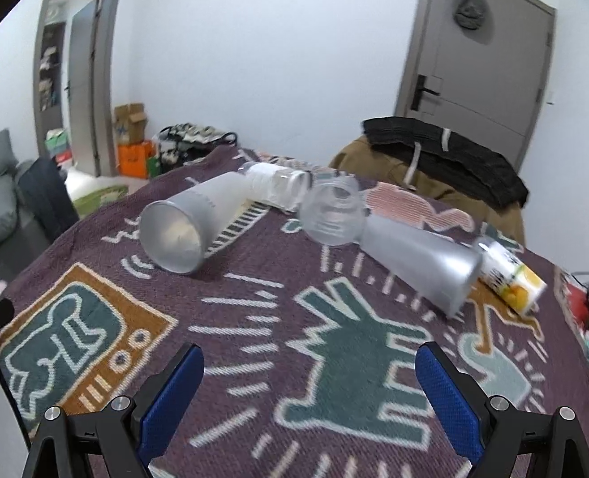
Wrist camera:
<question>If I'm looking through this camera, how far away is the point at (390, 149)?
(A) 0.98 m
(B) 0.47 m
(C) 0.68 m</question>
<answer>(C) 0.68 m</answer>
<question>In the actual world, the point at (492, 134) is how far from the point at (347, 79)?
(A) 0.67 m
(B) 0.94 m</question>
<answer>(B) 0.94 m</answer>
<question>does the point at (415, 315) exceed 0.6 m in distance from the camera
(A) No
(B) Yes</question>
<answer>(A) No</answer>
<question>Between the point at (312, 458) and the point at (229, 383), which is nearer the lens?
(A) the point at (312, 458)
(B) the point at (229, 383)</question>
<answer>(A) the point at (312, 458)</answer>
